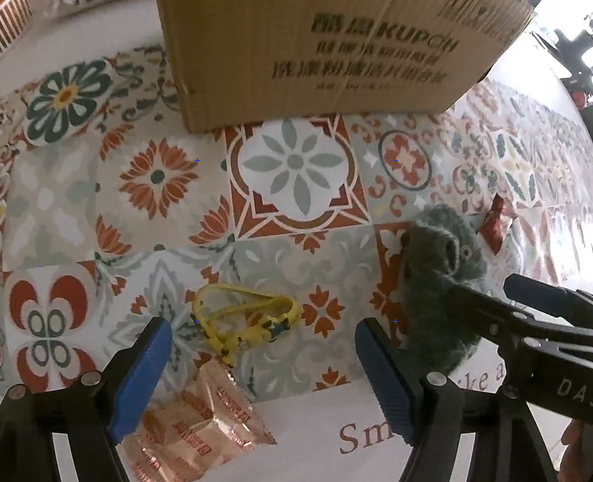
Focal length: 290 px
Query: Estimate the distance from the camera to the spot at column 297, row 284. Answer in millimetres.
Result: 174 millimeters
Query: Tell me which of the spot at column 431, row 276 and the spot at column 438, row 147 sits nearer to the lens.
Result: The spot at column 431, row 276
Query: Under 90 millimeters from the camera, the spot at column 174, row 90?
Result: Nope
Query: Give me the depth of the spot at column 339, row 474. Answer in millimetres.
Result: 152 millimeters
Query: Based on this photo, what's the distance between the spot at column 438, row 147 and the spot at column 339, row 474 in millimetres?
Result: 274 millimeters
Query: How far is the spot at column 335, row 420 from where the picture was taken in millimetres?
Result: 160 millimeters
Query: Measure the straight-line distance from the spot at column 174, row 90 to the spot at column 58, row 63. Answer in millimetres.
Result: 154 millimeters
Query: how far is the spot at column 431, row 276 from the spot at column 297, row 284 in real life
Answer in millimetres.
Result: 82 millimeters
